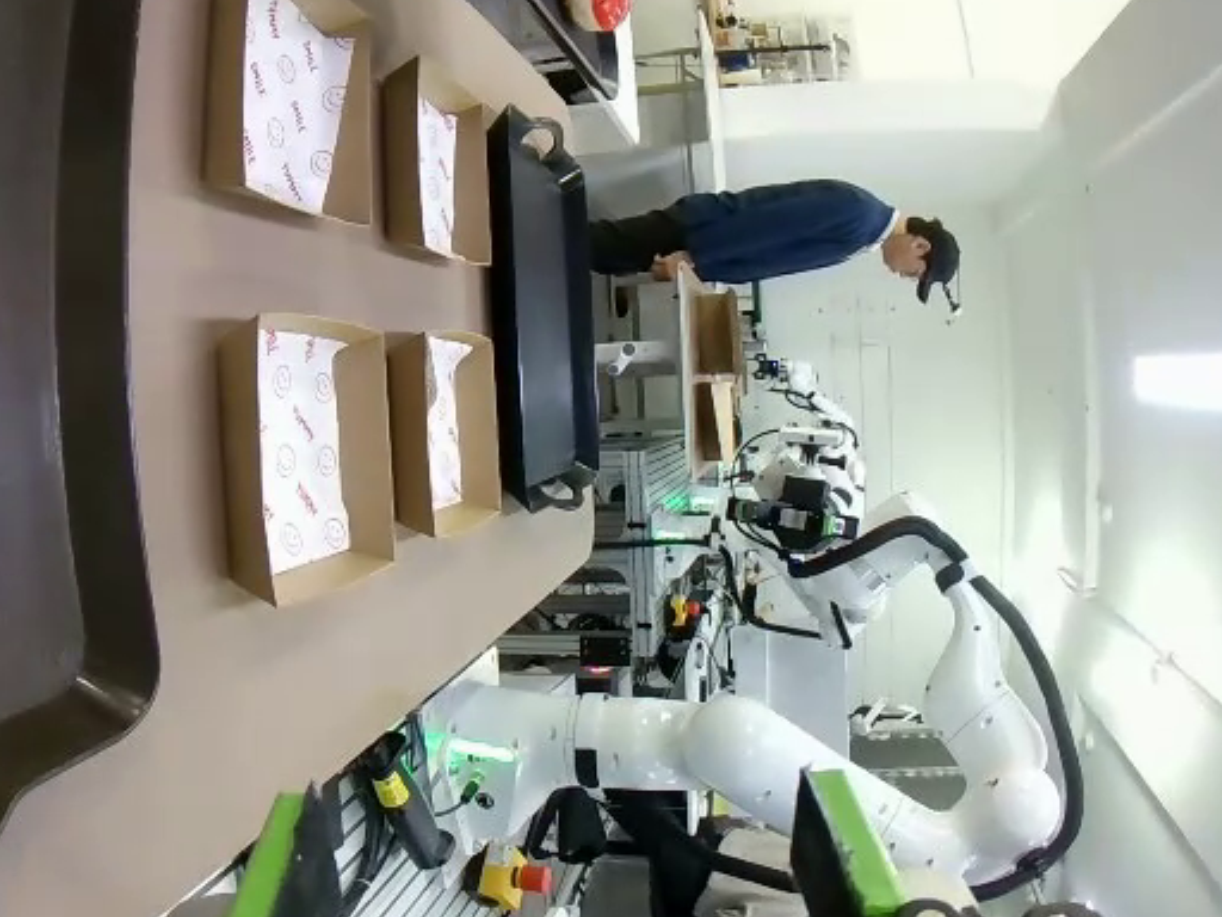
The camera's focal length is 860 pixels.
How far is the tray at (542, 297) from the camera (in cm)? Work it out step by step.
Actual span ≈ 40.5 cm
Edge pixels: (532, 121), (551, 505)
Span in the image = √((551 − 532)² + (505 − 121)²) = 384 px
Distance from the camera = focal length × actual span / span in the image = 860 × 40.5 / 384 = 90.7 cm
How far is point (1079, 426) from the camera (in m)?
3.443
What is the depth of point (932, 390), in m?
4.264
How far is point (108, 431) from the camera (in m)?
0.309
